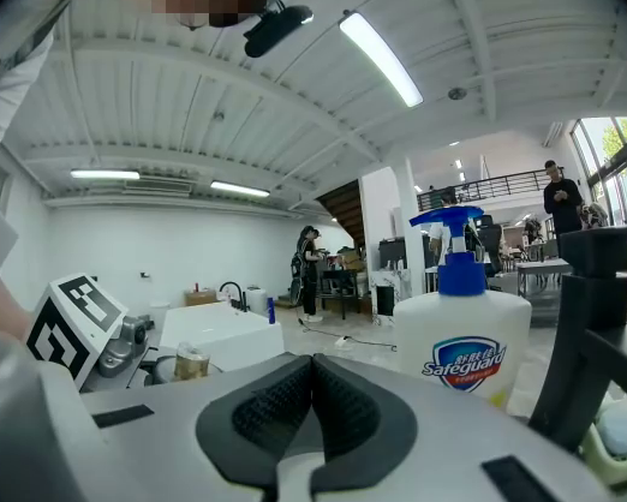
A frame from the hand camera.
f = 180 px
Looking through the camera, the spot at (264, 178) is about 3.56 meters away.
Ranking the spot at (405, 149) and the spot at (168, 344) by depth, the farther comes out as the spot at (405, 149).
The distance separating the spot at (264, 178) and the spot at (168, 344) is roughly 3.39 meters.
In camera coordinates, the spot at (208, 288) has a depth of 4.09 meters.
